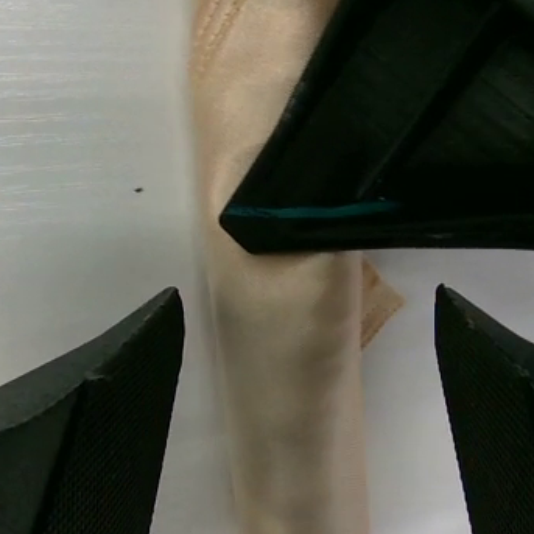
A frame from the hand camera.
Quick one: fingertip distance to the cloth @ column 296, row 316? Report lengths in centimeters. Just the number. 0.8
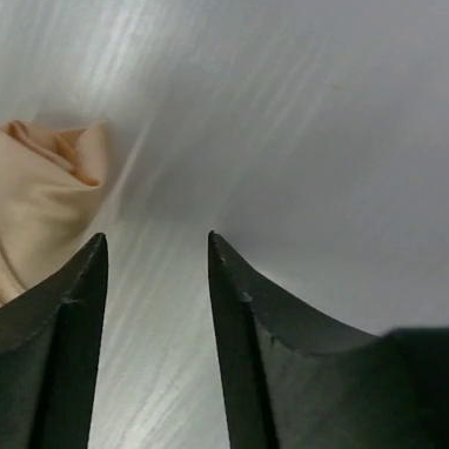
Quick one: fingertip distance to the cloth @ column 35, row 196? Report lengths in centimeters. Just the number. 4.0
